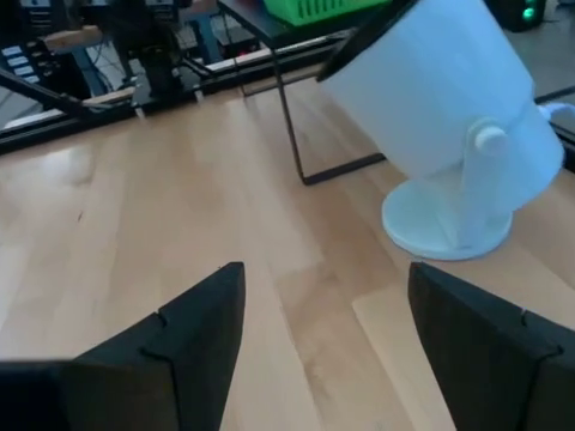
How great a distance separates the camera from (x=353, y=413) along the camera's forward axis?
0.736 feet

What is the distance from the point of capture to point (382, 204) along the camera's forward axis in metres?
0.368

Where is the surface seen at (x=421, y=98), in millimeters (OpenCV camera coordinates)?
(77, -68, 222)

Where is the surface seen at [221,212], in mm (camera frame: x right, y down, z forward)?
(-69, -3, 410)

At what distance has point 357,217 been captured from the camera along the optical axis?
359 millimetres

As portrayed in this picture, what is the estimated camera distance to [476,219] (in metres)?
0.265

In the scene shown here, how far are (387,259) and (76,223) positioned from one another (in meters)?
0.352

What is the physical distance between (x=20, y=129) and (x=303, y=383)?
709 mm

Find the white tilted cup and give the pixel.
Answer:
(447, 132)

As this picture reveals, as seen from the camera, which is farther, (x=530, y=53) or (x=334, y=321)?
(x=530, y=53)

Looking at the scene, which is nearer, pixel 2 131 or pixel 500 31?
pixel 500 31

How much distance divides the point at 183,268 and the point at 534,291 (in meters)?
0.278

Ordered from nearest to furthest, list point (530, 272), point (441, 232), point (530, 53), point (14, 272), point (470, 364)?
point (470, 364) < point (530, 272) < point (441, 232) < point (14, 272) < point (530, 53)

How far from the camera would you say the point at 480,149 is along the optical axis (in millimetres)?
223

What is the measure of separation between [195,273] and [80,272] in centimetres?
12.3

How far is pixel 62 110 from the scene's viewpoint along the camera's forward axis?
67.4 centimetres

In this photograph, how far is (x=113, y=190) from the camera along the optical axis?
19.33 inches

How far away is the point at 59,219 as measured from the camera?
1.514 ft
